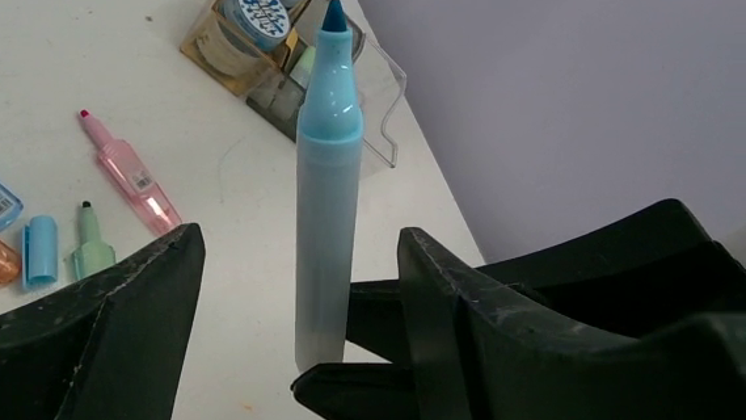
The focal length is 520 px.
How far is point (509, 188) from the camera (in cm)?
75.4
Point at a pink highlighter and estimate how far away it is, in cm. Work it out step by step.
Pixel: (118, 158)
Edges: (113, 179), (141, 160)
Size in the image = √((141 - 113)² + (179 - 160)²) = 34 px
True size ≈ 2.5 cm
Distance = focal length × true size / size in the image = 520 × 2.5 / 34 = 38.2 cm
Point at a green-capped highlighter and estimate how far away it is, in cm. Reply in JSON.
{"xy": [95, 253], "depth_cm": 34.3}
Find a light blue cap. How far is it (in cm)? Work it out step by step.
Pixel: (39, 247)
Edges: (39, 215), (39, 286)
Size in the image = 286 - 215 = 71 px
True size ≈ 4.4 cm
Distance = focal length × true size / size in the image = 520 × 4.4 / 71 = 32.2 cm
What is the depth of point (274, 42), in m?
0.471
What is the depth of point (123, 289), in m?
0.094
